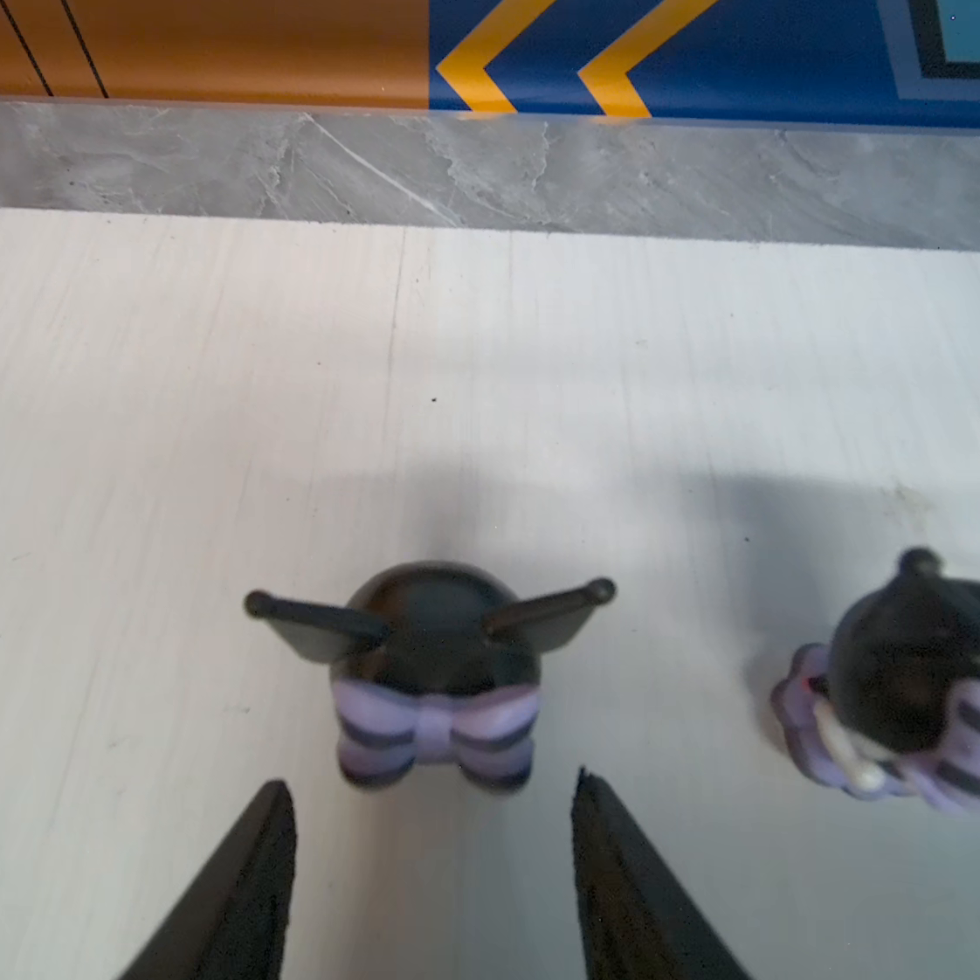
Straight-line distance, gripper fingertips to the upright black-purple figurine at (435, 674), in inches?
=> 1.0in
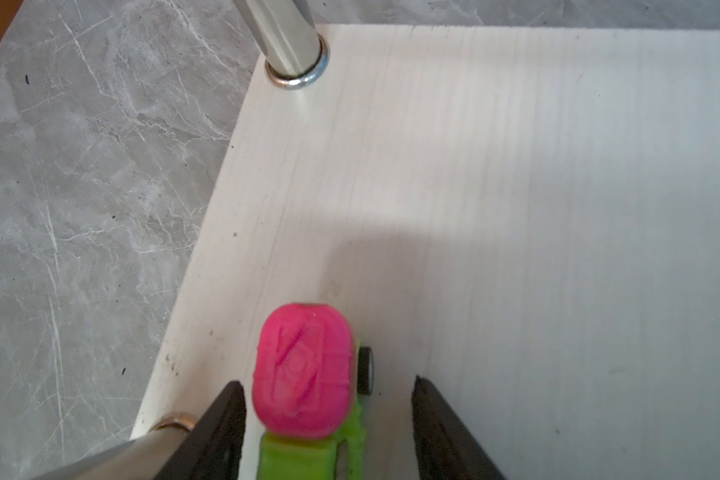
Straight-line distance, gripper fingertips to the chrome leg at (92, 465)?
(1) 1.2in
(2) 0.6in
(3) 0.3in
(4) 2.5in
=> (4) 2.5in
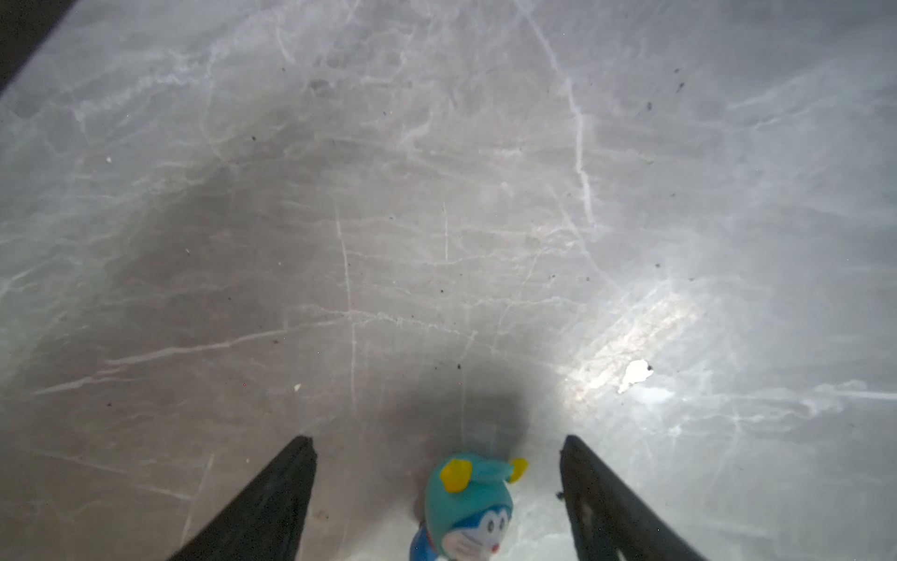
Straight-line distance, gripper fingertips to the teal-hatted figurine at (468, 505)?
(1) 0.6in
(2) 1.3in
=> (1) 0.6in
